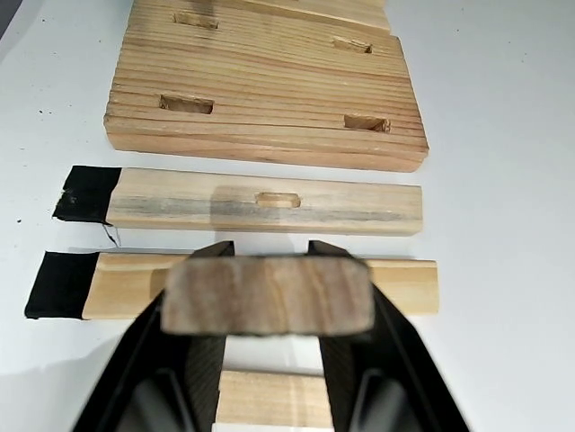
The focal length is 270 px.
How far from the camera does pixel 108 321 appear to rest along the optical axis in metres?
0.155

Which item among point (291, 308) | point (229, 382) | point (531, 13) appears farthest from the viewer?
point (531, 13)

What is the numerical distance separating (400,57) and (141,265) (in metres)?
0.267

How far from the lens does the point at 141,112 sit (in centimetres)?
18.0

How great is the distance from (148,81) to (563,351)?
35.4 centimetres

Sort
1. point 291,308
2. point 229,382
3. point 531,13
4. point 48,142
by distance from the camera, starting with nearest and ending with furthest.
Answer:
point 291,308
point 229,382
point 48,142
point 531,13

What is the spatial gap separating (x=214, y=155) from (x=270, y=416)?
0.166 m

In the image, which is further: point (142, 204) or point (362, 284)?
point (142, 204)

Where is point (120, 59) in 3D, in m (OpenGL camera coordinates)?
(-0.114, 0.121, -0.192)

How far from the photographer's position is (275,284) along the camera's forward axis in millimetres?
62

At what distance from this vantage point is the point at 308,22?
23.7 centimetres

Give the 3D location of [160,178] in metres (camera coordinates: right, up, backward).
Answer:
(-0.079, 0.034, -0.176)

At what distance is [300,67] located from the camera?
21.7cm

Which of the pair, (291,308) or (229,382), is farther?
(229,382)

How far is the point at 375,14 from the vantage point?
0.861ft

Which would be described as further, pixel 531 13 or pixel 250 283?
pixel 531 13

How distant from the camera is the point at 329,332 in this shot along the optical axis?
0.060 metres

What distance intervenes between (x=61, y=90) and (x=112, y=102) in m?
0.059

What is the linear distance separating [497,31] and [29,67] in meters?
0.487

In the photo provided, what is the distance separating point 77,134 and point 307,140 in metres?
0.161

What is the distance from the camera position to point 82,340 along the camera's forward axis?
0.150m

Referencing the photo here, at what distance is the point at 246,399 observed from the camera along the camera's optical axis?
0.471ft

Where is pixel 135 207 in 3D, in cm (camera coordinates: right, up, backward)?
(-9.2, 1.5, -17.0)
